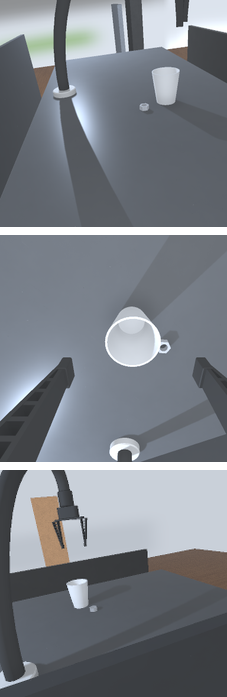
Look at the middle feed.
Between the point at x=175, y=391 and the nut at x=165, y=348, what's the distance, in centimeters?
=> Estimated: 13.1 cm.
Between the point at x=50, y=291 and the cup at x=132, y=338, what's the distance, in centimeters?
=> Estimated: 17.7 cm.
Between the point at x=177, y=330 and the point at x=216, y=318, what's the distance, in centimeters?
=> Estimated: 7.8 cm.
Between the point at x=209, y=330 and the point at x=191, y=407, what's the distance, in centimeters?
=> Estimated: 21.8 cm.
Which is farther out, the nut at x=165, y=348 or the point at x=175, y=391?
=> That's the point at x=175, y=391.
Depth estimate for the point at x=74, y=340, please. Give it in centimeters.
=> 38.8 cm, roughly.
